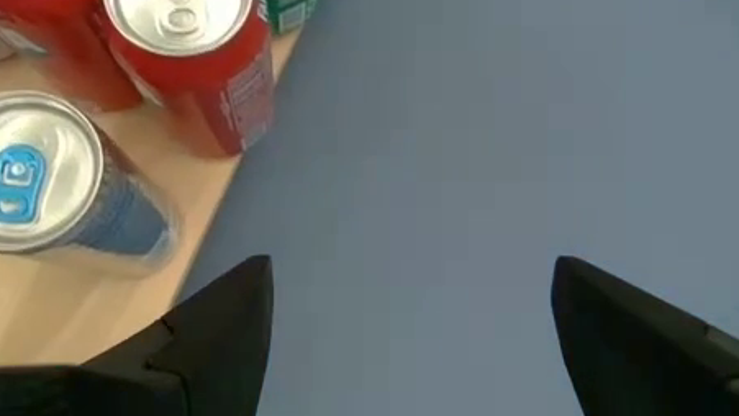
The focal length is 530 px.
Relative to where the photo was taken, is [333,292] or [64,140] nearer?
[64,140]

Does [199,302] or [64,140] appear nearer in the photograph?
[199,302]

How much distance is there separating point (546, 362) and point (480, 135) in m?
0.165

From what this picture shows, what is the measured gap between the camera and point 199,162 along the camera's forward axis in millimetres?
305

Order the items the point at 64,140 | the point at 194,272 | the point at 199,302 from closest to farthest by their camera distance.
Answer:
1. the point at 199,302
2. the point at 64,140
3. the point at 194,272

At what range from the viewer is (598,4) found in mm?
425

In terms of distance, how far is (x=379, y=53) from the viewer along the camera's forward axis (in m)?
0.386

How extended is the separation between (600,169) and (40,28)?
14.21 inches

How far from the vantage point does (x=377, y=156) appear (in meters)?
0.371

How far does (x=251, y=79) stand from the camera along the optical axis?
0.742 feet

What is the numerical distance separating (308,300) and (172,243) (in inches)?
3.90

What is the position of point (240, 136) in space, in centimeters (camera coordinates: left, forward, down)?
(6.8, 28.0, -3.8)

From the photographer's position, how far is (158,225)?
0.802 ft

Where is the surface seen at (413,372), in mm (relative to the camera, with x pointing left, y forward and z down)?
(-29, 347, 106)

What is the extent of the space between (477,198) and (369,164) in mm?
81

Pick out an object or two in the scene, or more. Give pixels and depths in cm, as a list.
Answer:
- blue-tabbed can (17,176): 16.2 cm

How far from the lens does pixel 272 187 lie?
0.356m

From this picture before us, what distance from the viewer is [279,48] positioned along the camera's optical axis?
12.92 inches
